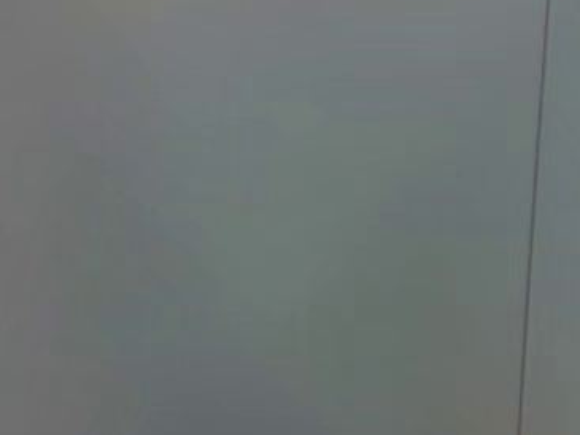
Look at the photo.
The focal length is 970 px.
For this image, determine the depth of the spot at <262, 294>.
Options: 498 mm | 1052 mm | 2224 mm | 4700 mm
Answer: 498 mm
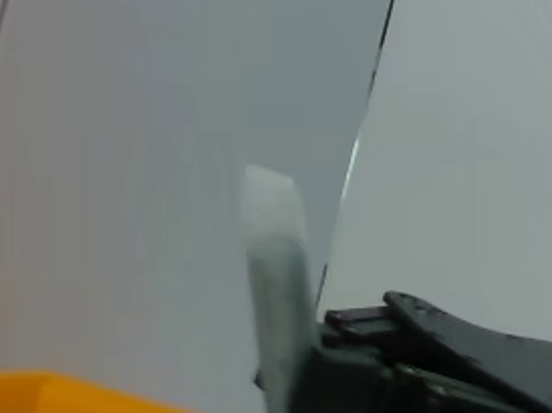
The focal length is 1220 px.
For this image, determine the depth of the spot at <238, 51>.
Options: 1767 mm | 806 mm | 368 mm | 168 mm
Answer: 806 mm
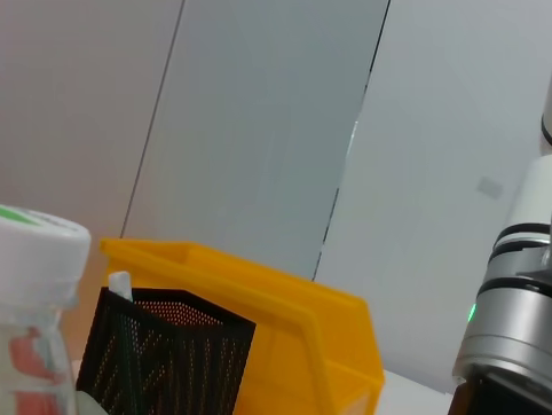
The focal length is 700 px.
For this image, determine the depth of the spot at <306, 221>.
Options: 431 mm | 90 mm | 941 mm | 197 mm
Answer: 941 mm
